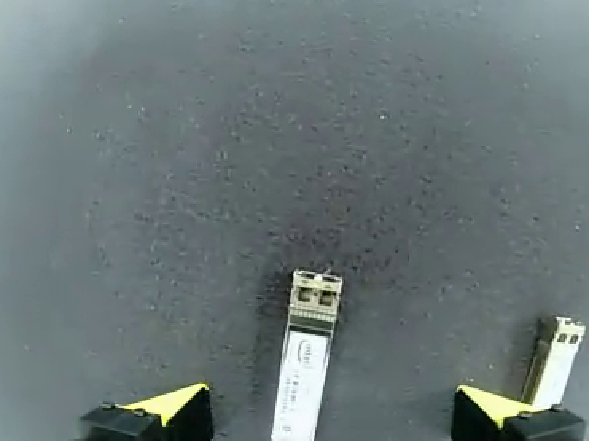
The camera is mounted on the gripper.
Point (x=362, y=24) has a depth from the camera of 11.1 cm.
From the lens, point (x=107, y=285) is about 10.9 cm away.
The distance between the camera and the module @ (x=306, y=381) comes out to 9.0 cm.
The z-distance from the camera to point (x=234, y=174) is 10.9 cm.
